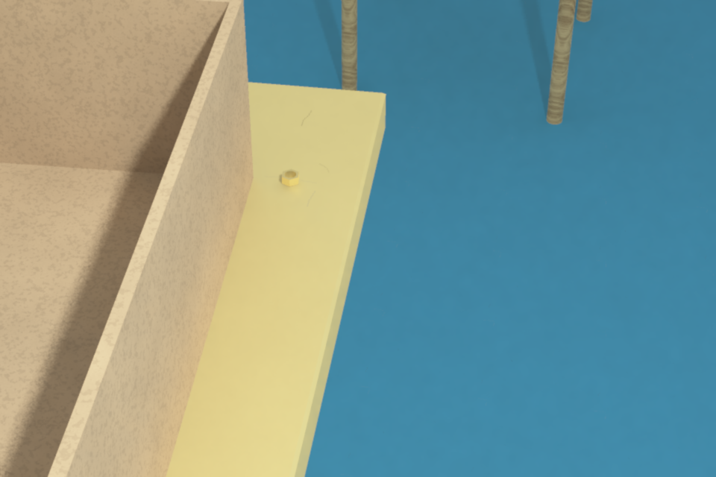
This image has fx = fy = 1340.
estimated depth of the nut at pixel 290,177:
79.5 cm
straight-line distance the spot at pixel 225,45 to the spot at pixel 39,235:
16.0 cm
the spot at pixel 479,415 z-depth:
183.2 cm
